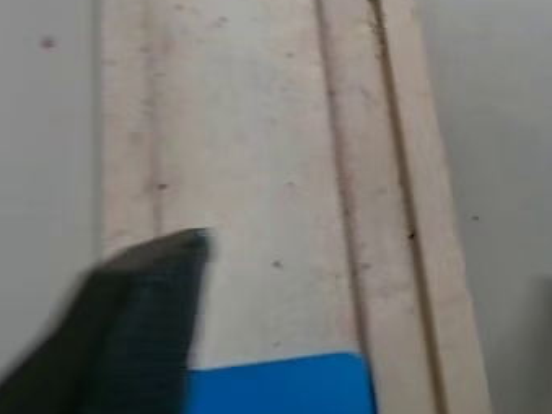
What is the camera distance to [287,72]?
12.7 cm

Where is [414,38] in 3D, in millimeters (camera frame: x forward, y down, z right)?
(126, -34, 28)

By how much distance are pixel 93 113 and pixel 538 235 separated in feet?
0.284

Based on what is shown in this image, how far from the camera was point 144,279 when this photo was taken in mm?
81

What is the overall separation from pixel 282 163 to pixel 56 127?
0.043 meters

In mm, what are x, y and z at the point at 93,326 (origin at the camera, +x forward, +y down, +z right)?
(72, 13, -19)

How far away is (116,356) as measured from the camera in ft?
0.236

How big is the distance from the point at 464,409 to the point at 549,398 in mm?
15

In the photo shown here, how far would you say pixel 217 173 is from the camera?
12.2 centimetres

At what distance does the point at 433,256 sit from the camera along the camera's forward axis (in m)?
0.111

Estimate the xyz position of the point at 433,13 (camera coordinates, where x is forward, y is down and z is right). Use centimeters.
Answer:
(12.8, -3.9, 3.2)

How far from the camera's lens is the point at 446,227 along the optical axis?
0.370 feet

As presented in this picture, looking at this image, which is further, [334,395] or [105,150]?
[105,150]

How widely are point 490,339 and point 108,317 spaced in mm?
67

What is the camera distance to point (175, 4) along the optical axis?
0.439 feet

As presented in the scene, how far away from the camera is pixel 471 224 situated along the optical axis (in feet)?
0.375

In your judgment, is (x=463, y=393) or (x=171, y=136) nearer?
(x=463, y=393)

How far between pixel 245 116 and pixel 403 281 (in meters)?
0.044

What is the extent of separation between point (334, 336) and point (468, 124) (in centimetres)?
4.8

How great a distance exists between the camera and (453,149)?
0.119m

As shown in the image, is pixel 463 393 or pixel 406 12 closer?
pixel 463 393
